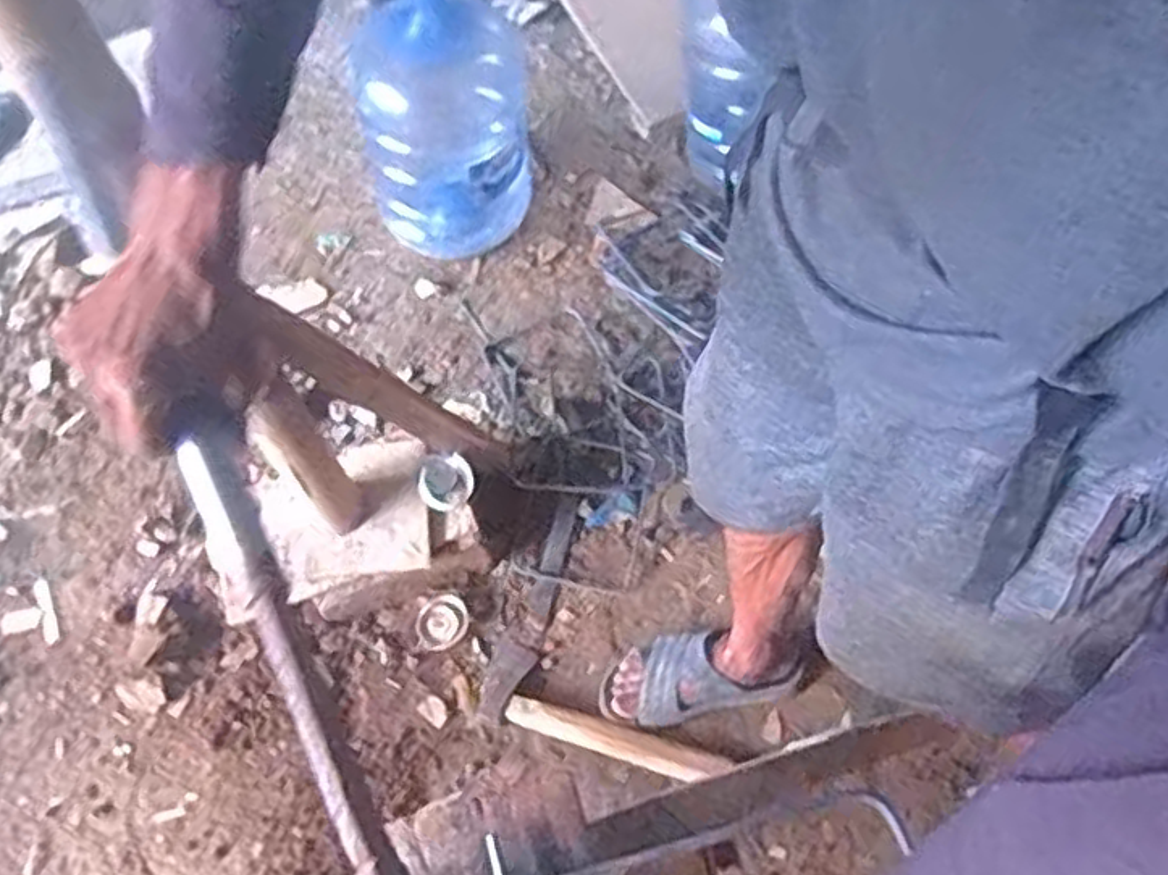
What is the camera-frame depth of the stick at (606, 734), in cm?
129.6
